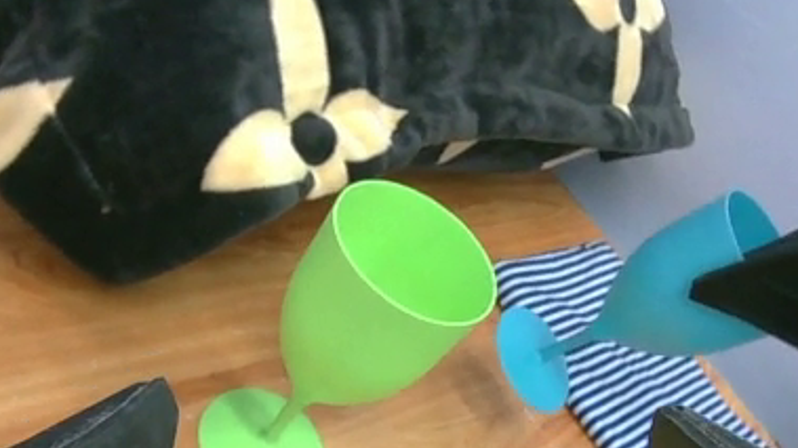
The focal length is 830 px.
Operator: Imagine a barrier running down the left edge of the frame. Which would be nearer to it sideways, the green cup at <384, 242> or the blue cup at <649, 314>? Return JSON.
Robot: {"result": "the green cup"}
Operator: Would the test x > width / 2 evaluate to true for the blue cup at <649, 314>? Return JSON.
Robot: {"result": "yes"}
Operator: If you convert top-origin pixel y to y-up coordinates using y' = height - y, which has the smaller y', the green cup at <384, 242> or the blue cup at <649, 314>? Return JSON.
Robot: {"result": "the blue cup"}
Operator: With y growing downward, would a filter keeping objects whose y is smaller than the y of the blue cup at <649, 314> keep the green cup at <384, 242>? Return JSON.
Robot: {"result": "yes"}
